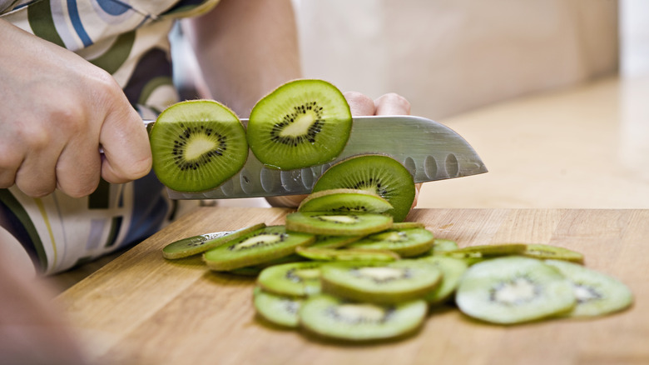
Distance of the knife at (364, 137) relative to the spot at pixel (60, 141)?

15.9 centimetres

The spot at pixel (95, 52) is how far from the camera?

58.8 centimetres

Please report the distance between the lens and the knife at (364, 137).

52.9 centimetres

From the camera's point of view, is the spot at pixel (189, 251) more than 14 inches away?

Yes

